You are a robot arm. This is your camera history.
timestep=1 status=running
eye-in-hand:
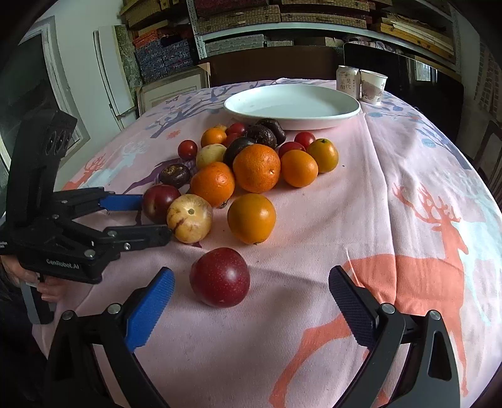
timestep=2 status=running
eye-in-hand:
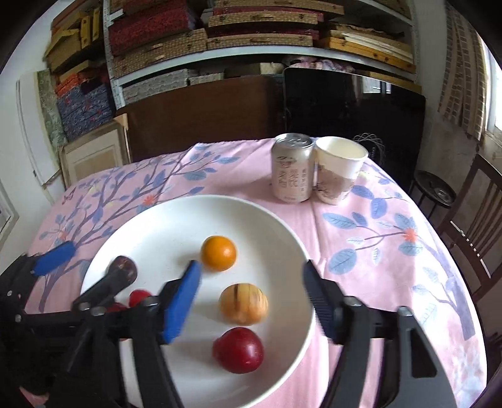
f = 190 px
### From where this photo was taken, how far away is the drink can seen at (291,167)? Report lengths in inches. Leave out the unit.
9.6

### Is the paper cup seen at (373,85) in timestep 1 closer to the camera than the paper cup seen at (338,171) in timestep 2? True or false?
False

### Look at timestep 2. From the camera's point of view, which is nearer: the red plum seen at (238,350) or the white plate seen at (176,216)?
red plum

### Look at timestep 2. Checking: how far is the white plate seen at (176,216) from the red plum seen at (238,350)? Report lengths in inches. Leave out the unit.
7.6

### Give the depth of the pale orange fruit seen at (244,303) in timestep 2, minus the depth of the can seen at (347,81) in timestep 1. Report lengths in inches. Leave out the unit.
-8.3

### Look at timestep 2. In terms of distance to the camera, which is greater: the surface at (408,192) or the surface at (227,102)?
surface at (408,192)

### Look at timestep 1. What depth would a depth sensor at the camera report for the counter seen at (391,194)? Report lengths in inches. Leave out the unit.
6.5

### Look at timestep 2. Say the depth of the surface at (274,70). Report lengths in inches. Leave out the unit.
33.3

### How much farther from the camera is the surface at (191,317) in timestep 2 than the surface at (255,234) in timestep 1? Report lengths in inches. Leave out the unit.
0.9

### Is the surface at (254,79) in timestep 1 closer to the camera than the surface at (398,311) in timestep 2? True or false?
False

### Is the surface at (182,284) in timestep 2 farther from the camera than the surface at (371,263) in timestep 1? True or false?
False

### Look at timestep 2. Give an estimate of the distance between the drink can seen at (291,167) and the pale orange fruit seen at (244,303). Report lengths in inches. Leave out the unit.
7.0

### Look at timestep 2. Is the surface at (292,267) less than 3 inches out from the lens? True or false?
False

